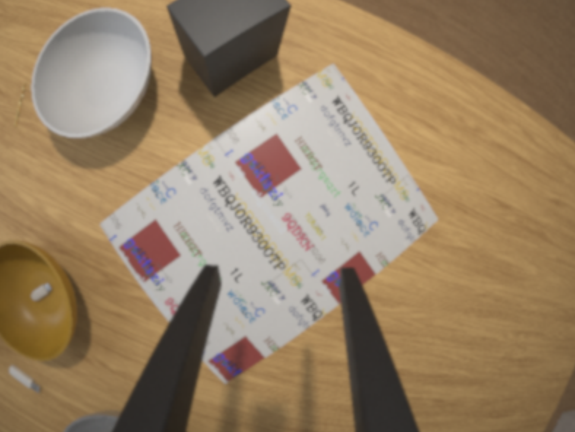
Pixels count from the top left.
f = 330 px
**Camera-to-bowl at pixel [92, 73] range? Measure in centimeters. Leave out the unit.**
28.5

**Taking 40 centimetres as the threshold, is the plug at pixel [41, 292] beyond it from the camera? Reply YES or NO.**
NO

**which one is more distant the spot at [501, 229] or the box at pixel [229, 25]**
spot at [501, 229]

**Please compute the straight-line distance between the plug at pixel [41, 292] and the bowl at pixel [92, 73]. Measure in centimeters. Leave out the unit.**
23.9

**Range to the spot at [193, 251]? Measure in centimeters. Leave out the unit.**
31.3

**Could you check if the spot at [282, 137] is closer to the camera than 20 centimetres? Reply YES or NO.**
NO

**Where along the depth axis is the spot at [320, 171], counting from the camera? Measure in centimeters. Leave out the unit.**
32.6

